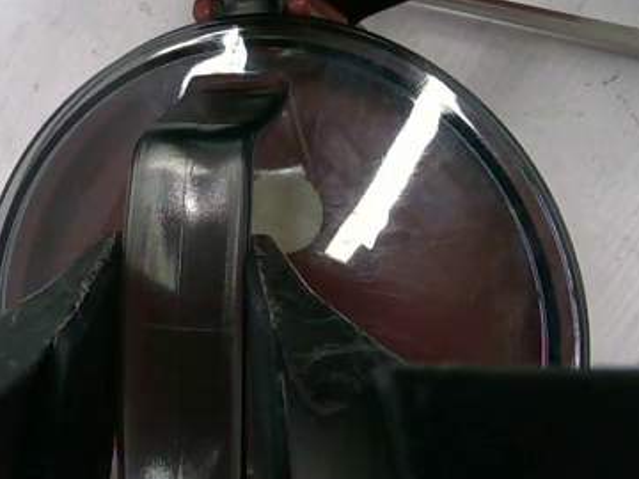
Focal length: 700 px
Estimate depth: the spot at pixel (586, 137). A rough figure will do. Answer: Approx. 29 cm.
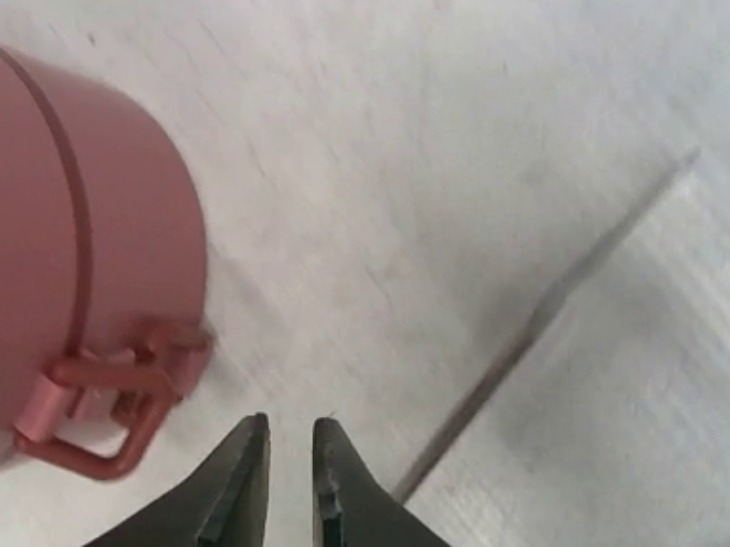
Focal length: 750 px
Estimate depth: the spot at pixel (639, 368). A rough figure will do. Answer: Approx. 22 cm.
